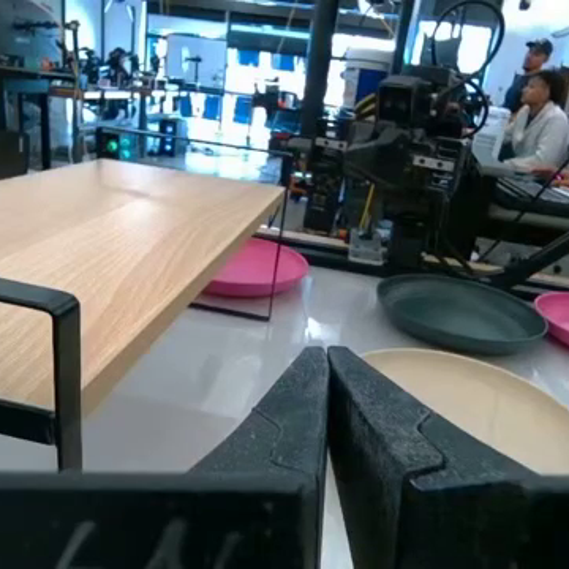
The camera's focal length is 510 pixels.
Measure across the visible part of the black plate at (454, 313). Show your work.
Real size ≈ 18.7 cm
Edge pixels: (380, 299), (546, 332)
Apparent size = sqrt((546 - 380)^2 + (332 - 299)^2) = 169 px
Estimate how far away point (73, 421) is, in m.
0.150
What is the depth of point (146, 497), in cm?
3.4
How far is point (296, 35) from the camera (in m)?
3.895
